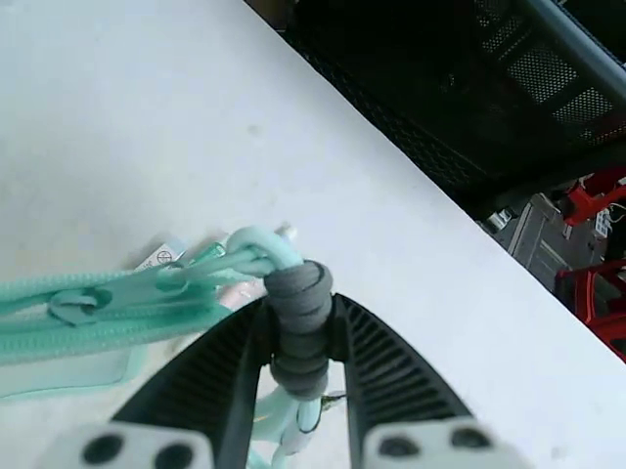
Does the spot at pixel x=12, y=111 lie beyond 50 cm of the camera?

no

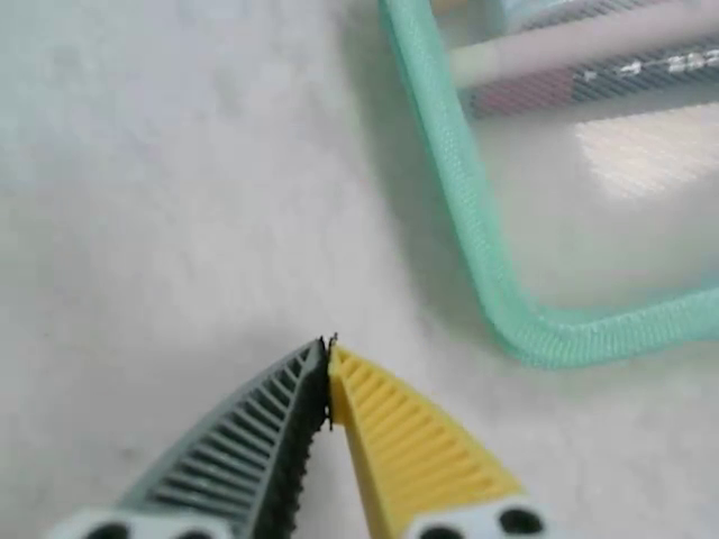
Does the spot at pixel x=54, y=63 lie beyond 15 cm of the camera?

yes

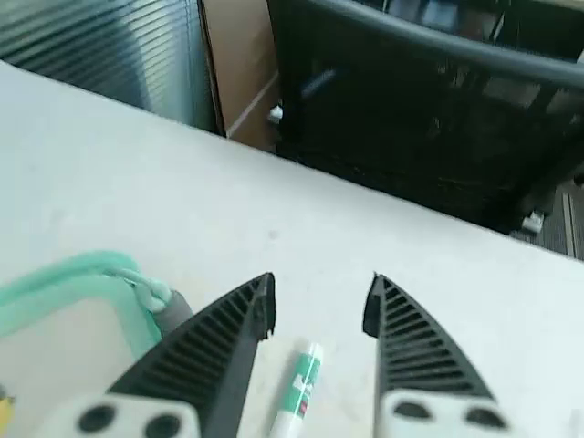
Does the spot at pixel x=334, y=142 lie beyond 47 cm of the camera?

yes

